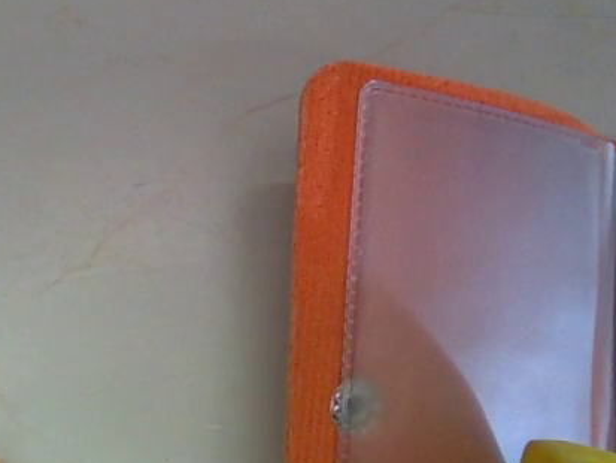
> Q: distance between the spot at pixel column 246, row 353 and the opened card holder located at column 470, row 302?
4.1cm.
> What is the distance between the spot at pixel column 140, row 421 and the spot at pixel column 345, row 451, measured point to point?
3.5cm.
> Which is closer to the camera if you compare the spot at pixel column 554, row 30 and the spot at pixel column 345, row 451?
The spot at pixel column 345, row 451.
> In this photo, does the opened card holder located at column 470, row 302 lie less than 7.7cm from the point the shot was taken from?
No.
